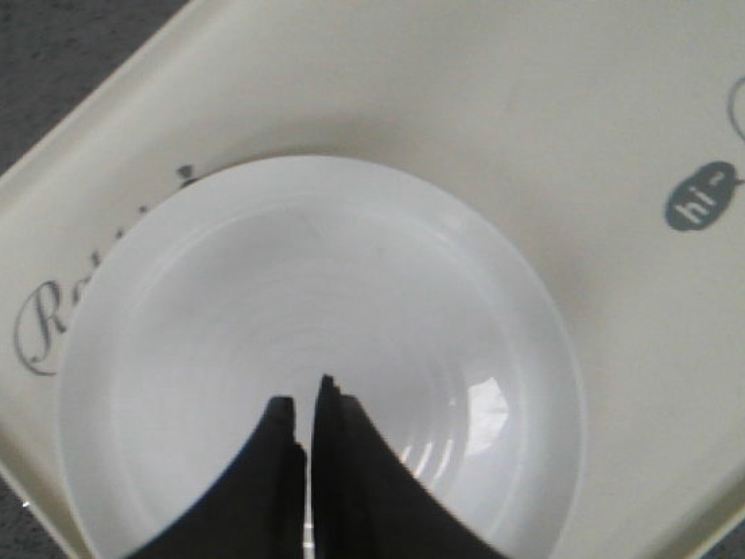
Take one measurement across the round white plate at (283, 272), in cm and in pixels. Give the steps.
Actual size ≈ 17.8 cm
Opposite edges: (65, 358), (576, 366)
Size in the image = √((576 − 65)² + (366 − 358)²) = 511 px
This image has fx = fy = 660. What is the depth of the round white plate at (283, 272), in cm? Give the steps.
Depth = focal length × actual size / size in the image = 660 × 17.8 / 511 = 23.0 cm
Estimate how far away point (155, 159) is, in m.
0.26
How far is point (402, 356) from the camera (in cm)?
24.4
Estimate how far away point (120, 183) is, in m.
0.25
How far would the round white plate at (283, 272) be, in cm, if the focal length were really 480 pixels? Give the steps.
Depth = focal length × actual size / size in the image = 480 × 17.8 / 511 = 16.7 cm
